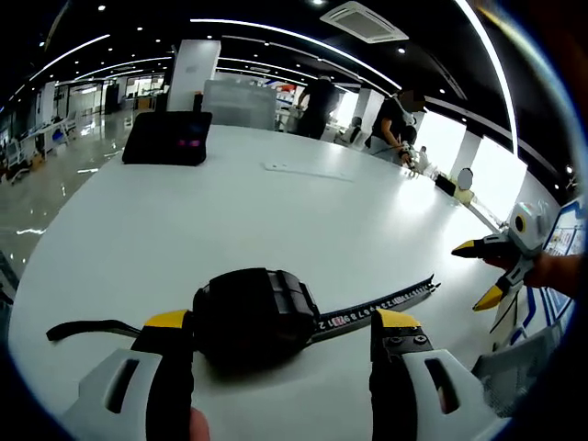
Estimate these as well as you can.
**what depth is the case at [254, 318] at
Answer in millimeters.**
92 mm.

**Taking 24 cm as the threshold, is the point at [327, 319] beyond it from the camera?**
No.

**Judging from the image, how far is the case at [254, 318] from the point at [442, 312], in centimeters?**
31.3 cm.

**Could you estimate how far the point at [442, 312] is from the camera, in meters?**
0.219 m.

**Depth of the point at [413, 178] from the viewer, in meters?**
1.169 m.

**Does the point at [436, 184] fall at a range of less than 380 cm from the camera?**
Yes.

